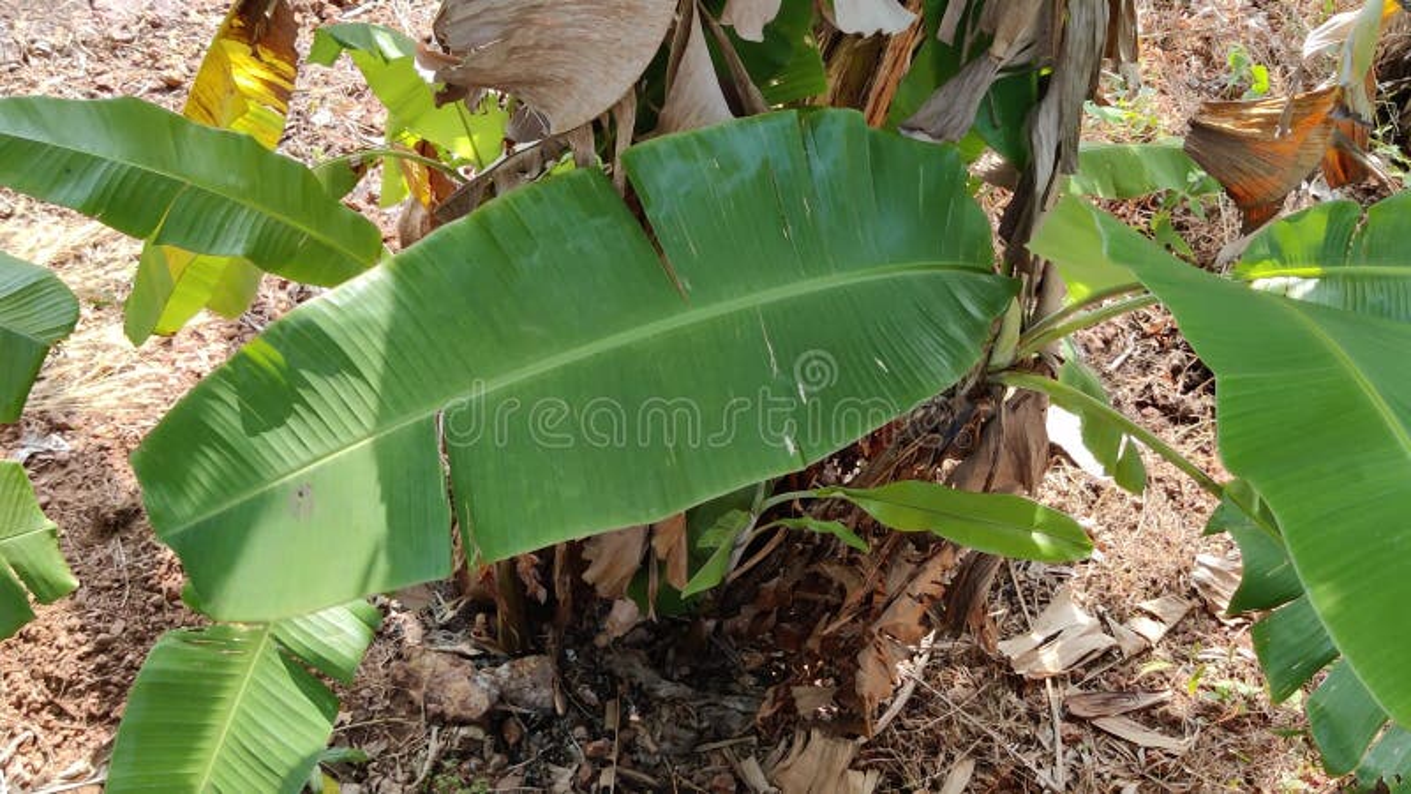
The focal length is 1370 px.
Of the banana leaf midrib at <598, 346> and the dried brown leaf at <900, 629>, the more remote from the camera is the dried brown leaf.
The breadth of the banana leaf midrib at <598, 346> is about 1.6 centimetres.
